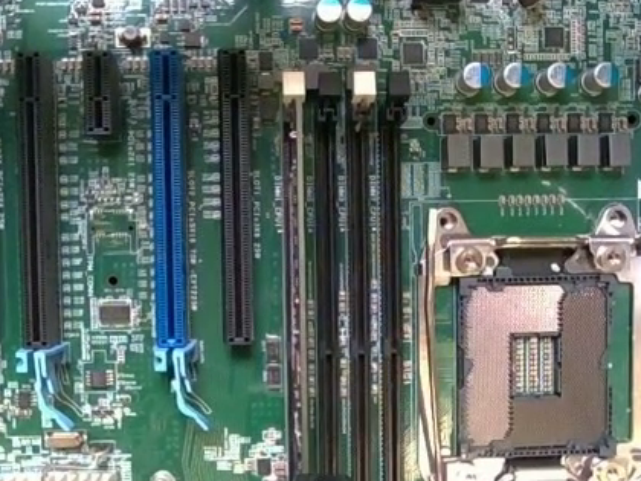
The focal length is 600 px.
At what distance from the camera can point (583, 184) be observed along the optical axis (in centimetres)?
20.3

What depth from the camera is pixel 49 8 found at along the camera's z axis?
7.34 inches

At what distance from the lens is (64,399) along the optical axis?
185 mm

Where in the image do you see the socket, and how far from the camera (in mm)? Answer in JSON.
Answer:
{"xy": [536, 364], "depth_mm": 199}

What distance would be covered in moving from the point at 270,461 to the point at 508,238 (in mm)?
104

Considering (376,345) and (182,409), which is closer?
(182,409)

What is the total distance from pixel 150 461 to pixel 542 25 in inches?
7.48

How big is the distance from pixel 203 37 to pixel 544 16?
0.110 m

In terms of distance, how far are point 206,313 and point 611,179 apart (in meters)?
0.139

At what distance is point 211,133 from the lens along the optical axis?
19.1 centimetres

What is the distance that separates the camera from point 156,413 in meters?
0.187

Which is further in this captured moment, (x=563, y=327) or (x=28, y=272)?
(x=563, y=327)

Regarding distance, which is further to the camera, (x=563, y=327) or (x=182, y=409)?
(x=563, y=327)

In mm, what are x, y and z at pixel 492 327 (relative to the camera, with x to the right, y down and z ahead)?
(55, 28, 197)

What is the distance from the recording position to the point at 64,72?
0.612 feet

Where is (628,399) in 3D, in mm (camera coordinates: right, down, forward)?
(101, 53, 202)

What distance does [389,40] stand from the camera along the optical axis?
19.7 centimetres

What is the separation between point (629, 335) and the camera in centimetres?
20.3
